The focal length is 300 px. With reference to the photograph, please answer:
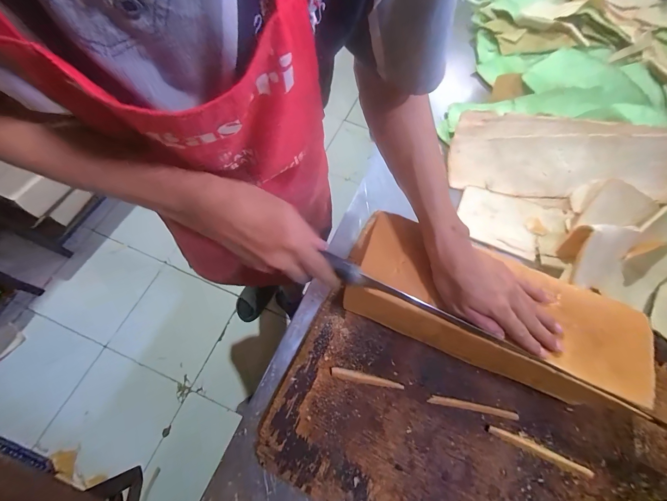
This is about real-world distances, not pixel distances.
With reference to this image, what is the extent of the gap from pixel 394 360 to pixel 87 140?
460 mm

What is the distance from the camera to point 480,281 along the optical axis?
0.340 metres

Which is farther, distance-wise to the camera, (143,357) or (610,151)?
(143,357)

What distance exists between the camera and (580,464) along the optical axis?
420mm

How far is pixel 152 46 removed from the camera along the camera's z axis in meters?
0.187

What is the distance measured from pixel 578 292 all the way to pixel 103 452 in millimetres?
1547

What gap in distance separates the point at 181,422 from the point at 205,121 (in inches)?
55.28

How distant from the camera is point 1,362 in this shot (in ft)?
3.860

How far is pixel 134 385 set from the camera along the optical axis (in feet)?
4.464

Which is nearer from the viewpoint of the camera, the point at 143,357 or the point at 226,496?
the point at 226,496

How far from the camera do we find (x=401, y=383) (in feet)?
1.455

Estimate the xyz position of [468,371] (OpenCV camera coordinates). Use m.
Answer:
(0.203, 0.182, 0.446)

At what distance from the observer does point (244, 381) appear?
1.215 meters

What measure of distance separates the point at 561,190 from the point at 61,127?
74.3 centimetres

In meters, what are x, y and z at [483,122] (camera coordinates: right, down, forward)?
(0.307, -0.261, 0.609)

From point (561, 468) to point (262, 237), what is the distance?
1.703 ft

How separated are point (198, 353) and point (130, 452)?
0.416 metres

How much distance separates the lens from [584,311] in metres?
0.392

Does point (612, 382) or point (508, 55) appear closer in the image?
point (612, 382)

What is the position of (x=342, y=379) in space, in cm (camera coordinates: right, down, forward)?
(1.3, 19.1, 44.0)

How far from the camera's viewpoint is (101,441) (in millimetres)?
1129

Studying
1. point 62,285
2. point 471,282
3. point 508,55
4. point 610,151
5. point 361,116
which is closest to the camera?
point 471,282

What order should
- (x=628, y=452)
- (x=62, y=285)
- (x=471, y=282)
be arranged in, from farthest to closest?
1. (x=62, y=285)
2. (x=628, y=452)
3. (x=471, y=282)
